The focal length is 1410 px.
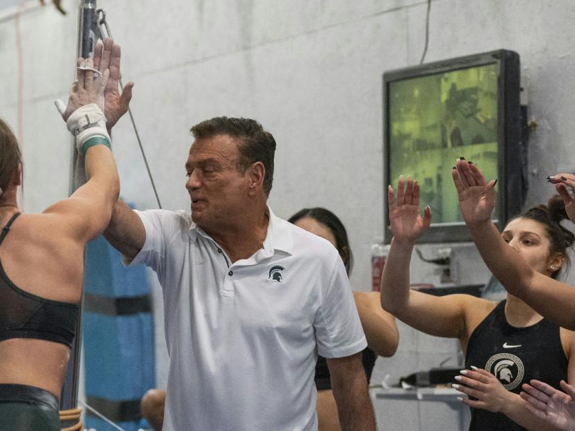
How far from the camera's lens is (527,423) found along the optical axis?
11.0 ft

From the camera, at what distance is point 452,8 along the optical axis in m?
4.72

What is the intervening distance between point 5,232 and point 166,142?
11.7ft

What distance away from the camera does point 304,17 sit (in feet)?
17.8

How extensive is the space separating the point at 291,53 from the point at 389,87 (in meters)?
0.81

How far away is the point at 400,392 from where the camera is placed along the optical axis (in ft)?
14.0

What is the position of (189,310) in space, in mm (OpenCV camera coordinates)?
(-229, 221, 3278)

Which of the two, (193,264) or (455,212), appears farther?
(455,212)

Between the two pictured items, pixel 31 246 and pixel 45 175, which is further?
pixel 45 175

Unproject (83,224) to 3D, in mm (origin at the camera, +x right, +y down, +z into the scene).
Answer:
(-425, 19, 2914)

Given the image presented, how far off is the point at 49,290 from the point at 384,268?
3.82 ft

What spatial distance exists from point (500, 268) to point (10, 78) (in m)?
4.90

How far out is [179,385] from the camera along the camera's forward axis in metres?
3.25

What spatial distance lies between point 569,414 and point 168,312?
3.12ft

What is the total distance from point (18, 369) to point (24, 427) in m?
0.12

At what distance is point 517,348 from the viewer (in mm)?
3578

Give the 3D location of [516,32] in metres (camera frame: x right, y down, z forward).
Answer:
(0.72, -0.57, 4.46)

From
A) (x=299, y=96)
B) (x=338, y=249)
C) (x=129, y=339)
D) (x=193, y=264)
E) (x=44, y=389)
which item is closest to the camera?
(x=44, y=389)

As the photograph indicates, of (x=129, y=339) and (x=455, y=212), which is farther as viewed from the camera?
(x=129, y=339)

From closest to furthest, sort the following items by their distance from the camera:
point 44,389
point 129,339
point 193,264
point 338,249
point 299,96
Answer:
point 44,389 < point 193,264 < point 338,249 < point 299,96 < point 129,339

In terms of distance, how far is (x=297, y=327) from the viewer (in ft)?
10.6

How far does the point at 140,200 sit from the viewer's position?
6798mm

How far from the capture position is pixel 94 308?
270 inches
